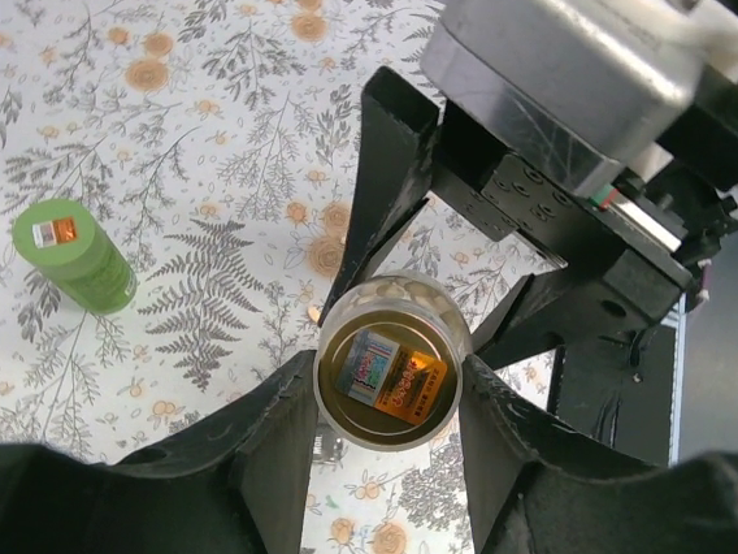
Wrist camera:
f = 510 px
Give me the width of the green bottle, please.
~0.05 m
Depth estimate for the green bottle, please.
~0.33 m
